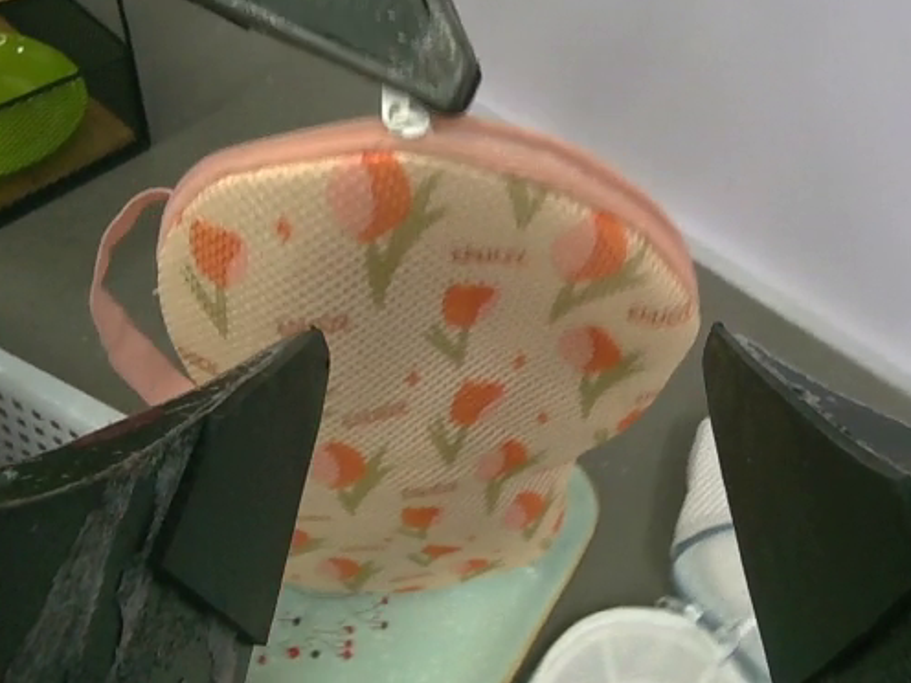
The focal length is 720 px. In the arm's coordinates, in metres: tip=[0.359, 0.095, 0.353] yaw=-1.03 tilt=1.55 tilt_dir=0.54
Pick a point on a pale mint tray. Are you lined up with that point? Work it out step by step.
Pale mint tray: at (463, 634)
Spot straight below the gripper: (354, 645)
Error right in the image ~ 0.060 m
Error up in the image ~ 0.008 m
Image right, in the arm's axes = (cos(yaw), sin(yaw)) = (cos(-1.03), sin(-1.03)) = (0.515, -0.857)
Image up, in the arm's axes = (-sin(yaw), cos(yaw)) = (0.857, 0.515)
Move = error right * image right + error up * image up = 0.060 * (0.515, -0.857) + 0.008 * (0.857, 0.515) = (0.038, -0.047) m
Goal = tip + move = (0.359, 0.095) + (0.038, -0.047) = (0.397, 0.048) m
Distance to move = sqrt(0.038**2 + (-0.047)**2) = 0.060 m
Lined up (within 0.02 m)? 0.060 >= 0.02, so no
